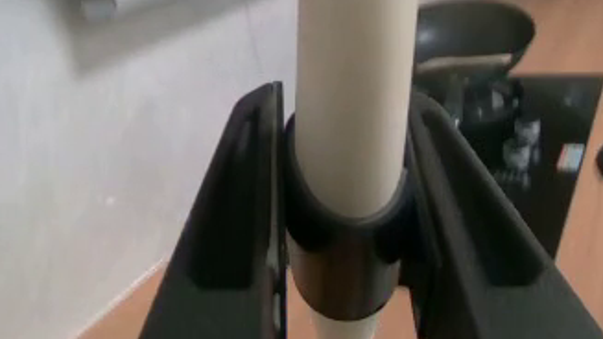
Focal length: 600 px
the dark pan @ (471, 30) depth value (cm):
113.4
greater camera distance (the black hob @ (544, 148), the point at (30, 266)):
black hob @ (544, 148)
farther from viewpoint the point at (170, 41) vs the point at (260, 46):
point at (260, 46)
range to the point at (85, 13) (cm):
65.0
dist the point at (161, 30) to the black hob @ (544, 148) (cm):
59.3
